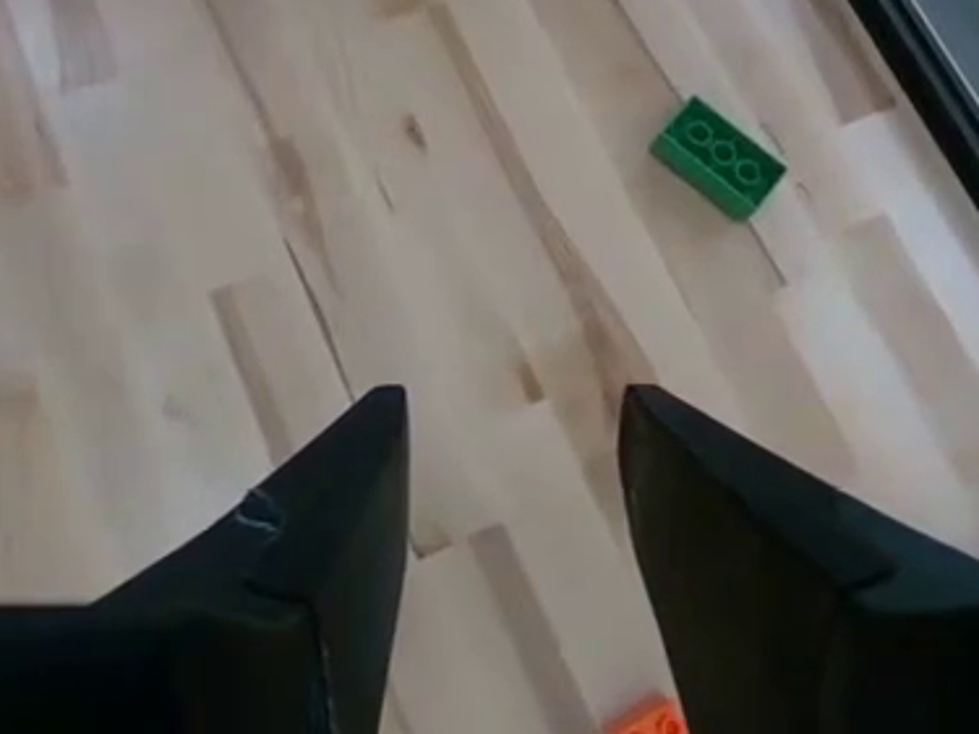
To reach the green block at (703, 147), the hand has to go right.
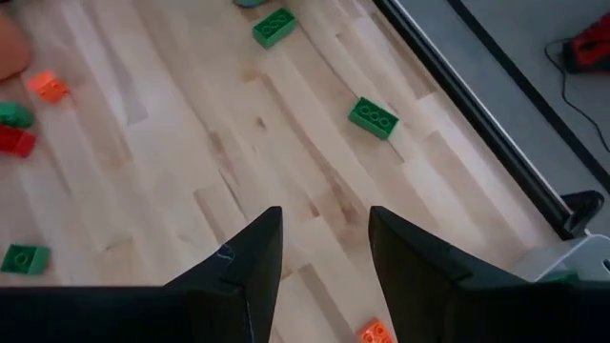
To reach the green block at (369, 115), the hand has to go right.
